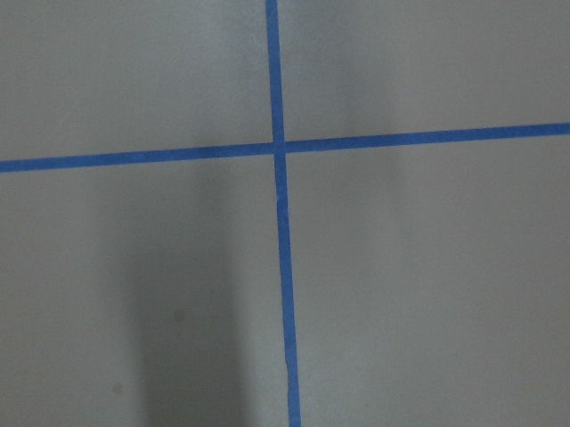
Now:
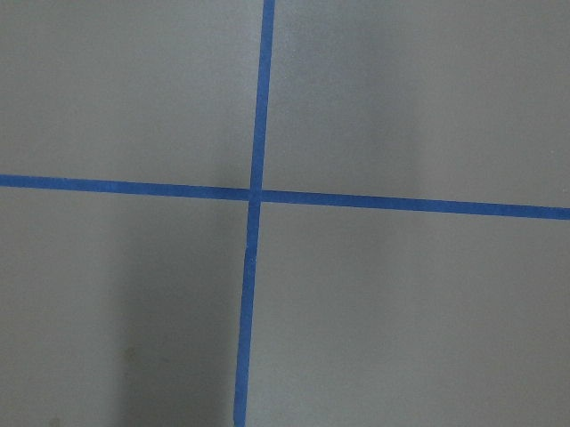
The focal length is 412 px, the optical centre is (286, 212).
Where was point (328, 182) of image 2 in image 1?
[349, 126]
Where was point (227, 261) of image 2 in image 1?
[260, 215]
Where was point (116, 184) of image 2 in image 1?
[141, 153]
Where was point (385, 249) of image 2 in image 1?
[412, 185]
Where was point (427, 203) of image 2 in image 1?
[449, 134]
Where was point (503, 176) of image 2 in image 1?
[521, 99]
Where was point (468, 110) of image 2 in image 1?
[480, 37]
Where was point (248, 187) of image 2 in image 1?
[271, 140]
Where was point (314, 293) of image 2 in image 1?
[348, 235]
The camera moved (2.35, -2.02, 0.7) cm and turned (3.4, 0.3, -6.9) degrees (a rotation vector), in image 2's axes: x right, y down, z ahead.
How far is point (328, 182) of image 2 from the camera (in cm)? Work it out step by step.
In image 1: (349, 126)
Lens distortion: small
Corrected for the turn = (349, 126) rotated by (-3.4, -0.3, 6.9) degrees = (354, 159)
Parallax in x = 354 − 328 = 26 px
Pixels from centre = 354 − 286 = 68 px
Depth = (focal length × move right − pixels from centre × move ahead) / parallax = (412 × 2.35 − 68 × 0.7) / 26 = (968.2 − 47.6) / 26 = 920.6 / 26 = 35.4 cm
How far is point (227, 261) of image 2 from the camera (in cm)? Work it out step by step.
In image 1: (260, 215)
Lens distortion: small
Corrected for the turn = (260, 215) rotated by (-3.4, -0.3, 6.9) degrees = (256, 236)
Parallax in x = 256 − 227 = 29 px
Pixels from centre = 256 − 286 = -30 px
Depth = (focal length × move right − pixels from centre × move ahead) / parallax = (412 × 2.35 − (-30) × 0.7) / 29 = (968.2 − (-21)) / 29 = 989.2 / 29 = 34.1 cm
